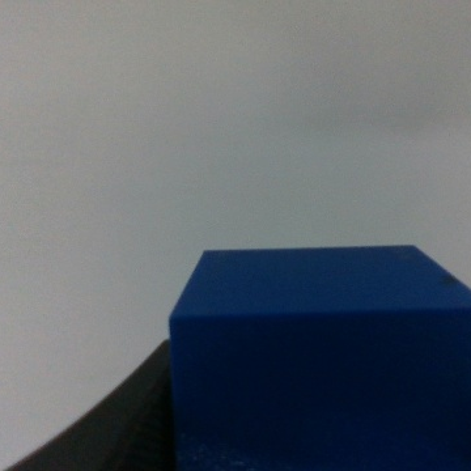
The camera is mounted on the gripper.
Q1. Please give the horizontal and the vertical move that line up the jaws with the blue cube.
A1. About 0.1 cm right and 1.6 cm up.

